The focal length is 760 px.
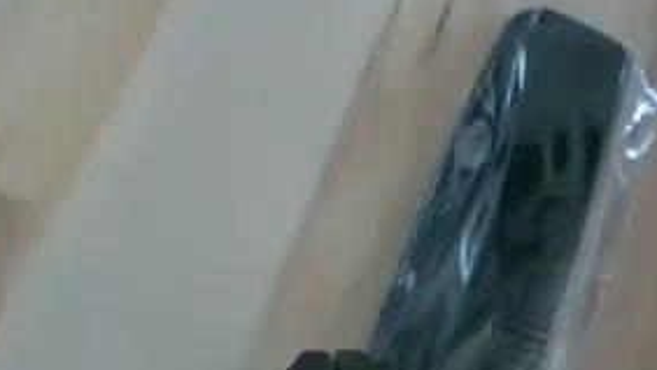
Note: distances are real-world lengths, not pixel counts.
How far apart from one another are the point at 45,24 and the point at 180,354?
76 mm

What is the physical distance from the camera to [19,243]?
0.137m

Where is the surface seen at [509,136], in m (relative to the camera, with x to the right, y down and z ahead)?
(0.034, -0.009, 0.146)

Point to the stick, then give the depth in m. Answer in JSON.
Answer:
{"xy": [513, 226], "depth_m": 0.140}

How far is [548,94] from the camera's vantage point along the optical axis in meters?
0.151

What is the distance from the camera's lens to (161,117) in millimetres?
149

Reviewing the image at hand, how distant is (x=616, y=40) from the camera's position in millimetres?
159

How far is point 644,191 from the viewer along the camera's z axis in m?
0.148

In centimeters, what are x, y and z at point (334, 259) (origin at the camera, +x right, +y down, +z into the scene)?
(0.1, 1.4, 13.9)

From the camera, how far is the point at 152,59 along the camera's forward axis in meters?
0.155

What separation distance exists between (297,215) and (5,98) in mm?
64

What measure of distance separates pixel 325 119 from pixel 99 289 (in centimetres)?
5.4

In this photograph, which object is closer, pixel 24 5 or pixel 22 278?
pixel 22 278

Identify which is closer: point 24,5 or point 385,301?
point 385,301

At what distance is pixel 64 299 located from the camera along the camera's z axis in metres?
0.133

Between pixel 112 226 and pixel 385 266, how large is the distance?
0.051 meters

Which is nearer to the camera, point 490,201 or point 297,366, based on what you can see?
point 297,366

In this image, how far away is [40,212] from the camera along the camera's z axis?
14.0 centimetres
